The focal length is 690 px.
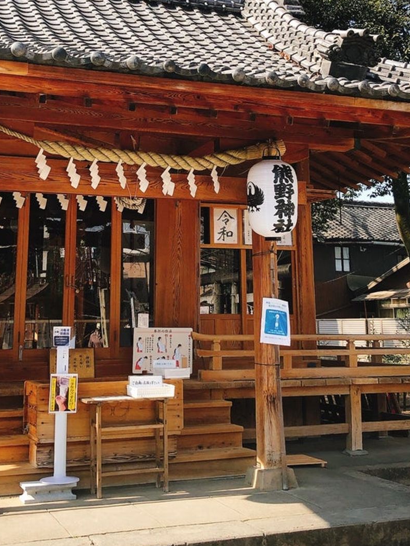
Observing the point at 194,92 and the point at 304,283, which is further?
the point at 304,283

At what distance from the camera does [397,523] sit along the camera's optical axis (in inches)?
247

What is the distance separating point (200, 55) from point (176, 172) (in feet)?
4.32

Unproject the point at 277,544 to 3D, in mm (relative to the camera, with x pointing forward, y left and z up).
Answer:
(5809, -570, -2122)

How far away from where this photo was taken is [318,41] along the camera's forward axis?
7.31 m

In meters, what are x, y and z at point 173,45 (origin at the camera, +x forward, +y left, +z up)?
(7.62, 0.35, 2.58)

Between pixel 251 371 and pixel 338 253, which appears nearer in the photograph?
pixel 251 371

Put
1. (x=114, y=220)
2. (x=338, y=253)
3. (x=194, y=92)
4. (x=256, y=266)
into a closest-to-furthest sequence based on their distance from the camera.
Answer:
(x=194, y=92), (x=256, y=266), (x=114, y=220), (x=338, y=253)

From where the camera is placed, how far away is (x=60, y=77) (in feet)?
19.0

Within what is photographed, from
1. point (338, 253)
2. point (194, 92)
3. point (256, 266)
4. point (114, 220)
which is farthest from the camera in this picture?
point (338, 253)

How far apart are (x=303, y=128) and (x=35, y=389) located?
3999mm

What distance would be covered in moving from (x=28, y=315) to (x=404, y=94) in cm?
510

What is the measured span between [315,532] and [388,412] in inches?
245

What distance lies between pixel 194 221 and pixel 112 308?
5.31 ft

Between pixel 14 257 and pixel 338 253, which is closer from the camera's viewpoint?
pixel 14 257

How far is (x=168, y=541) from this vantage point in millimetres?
5539

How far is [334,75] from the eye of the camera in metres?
6.77

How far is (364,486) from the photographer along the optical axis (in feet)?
24.3

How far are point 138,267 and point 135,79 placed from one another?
3570mm

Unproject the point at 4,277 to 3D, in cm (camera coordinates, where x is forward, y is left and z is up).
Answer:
(859, 248, -5)

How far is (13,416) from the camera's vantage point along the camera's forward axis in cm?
786

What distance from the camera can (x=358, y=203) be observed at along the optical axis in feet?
106

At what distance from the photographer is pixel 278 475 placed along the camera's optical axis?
23.9ft
